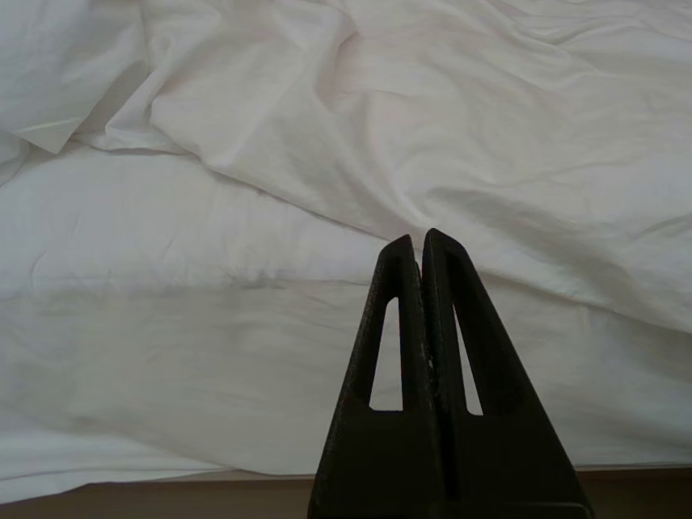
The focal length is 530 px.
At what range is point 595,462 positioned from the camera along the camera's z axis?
1.544ft

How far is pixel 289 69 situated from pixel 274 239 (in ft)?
0.48

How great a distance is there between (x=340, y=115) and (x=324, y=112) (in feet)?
0.04

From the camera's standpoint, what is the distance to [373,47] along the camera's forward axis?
1.624ft

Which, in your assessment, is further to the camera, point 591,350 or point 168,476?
point 168,476

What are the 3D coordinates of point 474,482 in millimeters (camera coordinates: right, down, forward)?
(18, 31, 71)

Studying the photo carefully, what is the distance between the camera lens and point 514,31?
19.66 inches

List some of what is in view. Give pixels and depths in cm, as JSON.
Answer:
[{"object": "bed", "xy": [97, 357], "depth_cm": 45.0}]

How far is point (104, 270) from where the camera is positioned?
1.368ft

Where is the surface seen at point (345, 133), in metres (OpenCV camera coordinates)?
(0.000, -0.093, 0.395)

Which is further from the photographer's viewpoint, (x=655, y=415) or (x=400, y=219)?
(x=655, y=415)

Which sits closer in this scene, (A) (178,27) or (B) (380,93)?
(B) (380,93)

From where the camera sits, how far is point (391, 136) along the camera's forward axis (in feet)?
1.32

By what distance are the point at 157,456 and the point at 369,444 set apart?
0.49 metres

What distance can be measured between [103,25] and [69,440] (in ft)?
1.24

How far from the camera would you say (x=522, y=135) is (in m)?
0.40

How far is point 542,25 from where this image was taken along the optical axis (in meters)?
0.51

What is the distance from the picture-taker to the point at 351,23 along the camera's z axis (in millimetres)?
532
